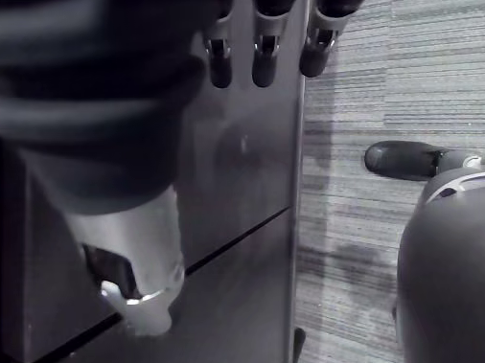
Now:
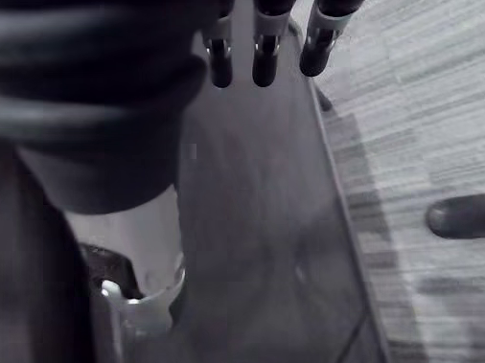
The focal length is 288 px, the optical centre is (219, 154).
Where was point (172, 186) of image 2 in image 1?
on the gripper
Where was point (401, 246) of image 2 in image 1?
[335, 174]
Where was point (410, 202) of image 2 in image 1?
[357, 137]
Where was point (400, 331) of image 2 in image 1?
[310, 241]
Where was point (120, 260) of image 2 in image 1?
on the gripper
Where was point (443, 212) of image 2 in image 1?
[382, 151]
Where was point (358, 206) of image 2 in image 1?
[312, 133]
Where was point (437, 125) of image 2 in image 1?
[409, 71]
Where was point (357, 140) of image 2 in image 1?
[333, 68]
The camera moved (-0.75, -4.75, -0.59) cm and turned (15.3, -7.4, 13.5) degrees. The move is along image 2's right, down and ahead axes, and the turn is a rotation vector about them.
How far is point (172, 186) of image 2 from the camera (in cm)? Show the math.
Same point in image 1: it moves with the camera, so can't triangulate
Estimated depth ~ 6.4 cm
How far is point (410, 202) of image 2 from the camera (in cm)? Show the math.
Same point in image 1: (357, 137)
Lens distortion: small
With the camera's turn undone = (357, 137) rotated by (-15.3, 7.4, -13.5) degrees = (407, 176)
Parallax in y = 176 - 202 = -26 px
Pixels from centre = 176 - 154 = 22 px
Depth = (focal length * move down - pixels from centre * move ahead) / parallax = (288 * (-4.75) - 22 * (-0.59)) / (-26) = (-1368 - (-12.98)) / (-26) = -1355.02 / (-26) = 52.1 cm
